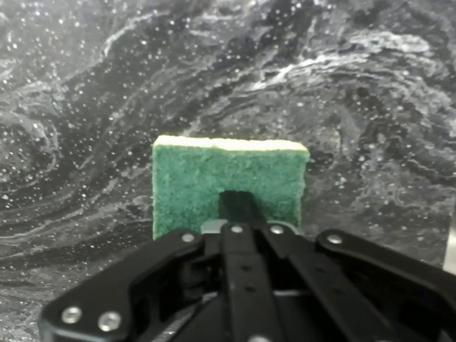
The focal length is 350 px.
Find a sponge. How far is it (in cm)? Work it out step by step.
Location: (224, 171)
Endpoints: (152, 187), (305, 185)
Size in the image = sqrt((305 - 152)^2 + (187 - 185)^2) = 153 px
Real size ≈ 7.2 cm
Depth = focal length * real size / size in the image = 350 * 7.2 / 153 = 16.5 cm
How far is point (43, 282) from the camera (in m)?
0.218
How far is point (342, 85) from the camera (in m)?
0.154
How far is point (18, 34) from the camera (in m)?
0.160
